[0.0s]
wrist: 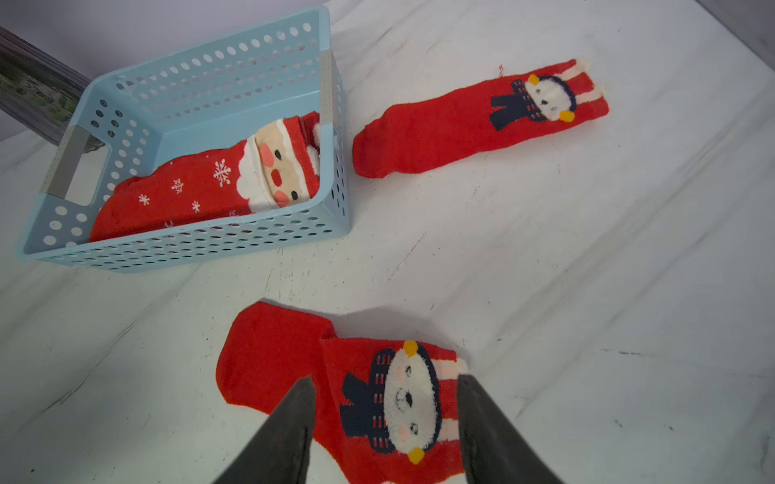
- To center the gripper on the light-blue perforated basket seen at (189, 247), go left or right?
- Left, I think.
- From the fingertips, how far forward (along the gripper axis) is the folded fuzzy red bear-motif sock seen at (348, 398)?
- That'd be 66mm.
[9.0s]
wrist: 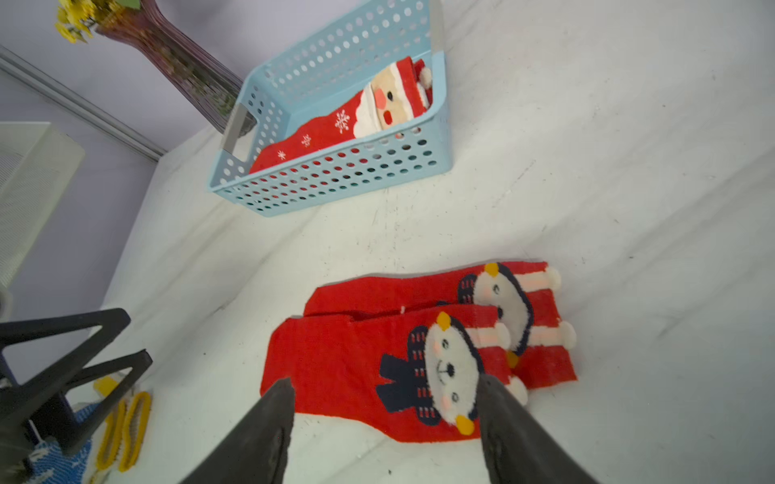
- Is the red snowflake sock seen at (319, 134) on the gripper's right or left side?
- My answer: left.
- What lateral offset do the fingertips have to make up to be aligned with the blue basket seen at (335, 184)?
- That's 56mm left.
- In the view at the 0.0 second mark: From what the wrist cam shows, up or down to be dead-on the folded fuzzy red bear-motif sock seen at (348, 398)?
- Move the hand down.
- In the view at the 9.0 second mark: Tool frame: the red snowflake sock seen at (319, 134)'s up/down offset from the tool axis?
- Just 44mm up.
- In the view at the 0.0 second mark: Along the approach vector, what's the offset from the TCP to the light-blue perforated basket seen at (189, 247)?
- 161mm.
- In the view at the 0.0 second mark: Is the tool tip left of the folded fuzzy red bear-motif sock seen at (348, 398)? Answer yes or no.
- No.
